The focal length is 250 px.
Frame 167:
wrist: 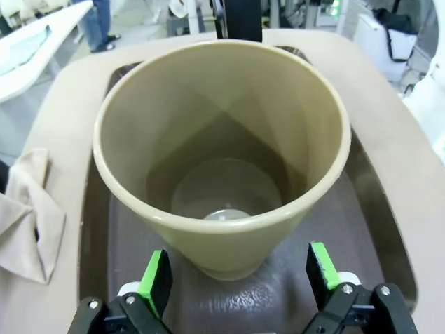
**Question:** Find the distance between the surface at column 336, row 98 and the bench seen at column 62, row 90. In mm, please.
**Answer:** ~441 millimetres

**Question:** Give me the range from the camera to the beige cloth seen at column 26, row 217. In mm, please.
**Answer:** ~235 millimetres

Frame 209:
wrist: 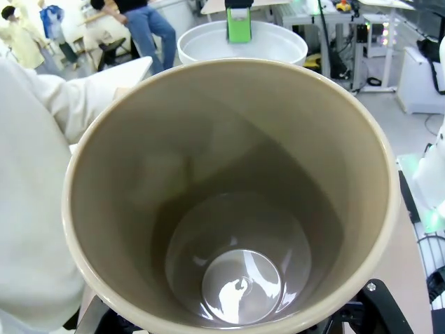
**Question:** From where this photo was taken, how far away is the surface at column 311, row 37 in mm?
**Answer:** ~1870 millimetres

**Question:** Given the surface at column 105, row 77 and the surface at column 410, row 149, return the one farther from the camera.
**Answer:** the surface at column 410, row 149

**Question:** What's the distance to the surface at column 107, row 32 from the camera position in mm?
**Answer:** ~3337 millimetres

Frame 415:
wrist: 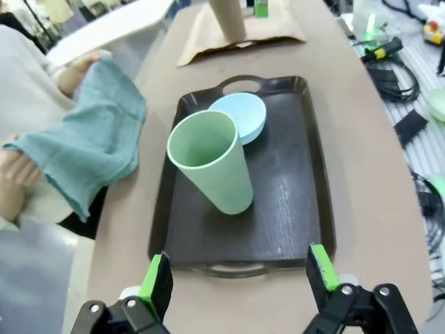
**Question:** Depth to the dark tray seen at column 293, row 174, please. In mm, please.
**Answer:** ~415 millimetres

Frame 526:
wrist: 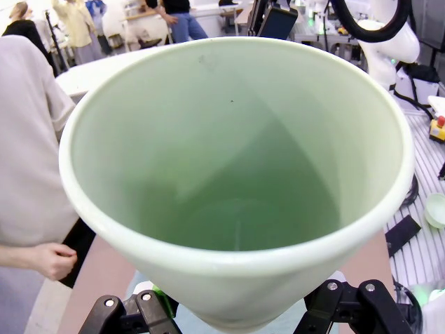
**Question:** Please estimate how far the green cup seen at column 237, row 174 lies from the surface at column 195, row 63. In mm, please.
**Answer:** ~64 millimetres

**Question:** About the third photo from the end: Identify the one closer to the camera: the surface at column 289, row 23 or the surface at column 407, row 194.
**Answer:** the surface at column 407, row 194

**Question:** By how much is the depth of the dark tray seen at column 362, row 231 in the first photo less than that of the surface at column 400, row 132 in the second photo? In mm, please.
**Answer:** 1386 millimetres

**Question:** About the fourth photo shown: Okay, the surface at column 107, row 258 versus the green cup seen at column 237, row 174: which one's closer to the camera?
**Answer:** the green cup seen at column 237, row 174

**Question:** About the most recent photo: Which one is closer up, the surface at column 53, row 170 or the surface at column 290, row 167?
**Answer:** the surface at column 290, row 167

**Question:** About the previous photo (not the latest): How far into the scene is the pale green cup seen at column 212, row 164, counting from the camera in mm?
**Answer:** ~268 millimetres

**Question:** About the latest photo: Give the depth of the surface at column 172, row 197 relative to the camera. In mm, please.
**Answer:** ~130 millimetres

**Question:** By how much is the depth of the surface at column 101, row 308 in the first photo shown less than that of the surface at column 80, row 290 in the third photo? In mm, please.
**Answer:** 1340 millimetres

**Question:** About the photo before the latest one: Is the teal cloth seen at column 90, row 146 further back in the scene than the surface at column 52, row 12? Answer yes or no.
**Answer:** no

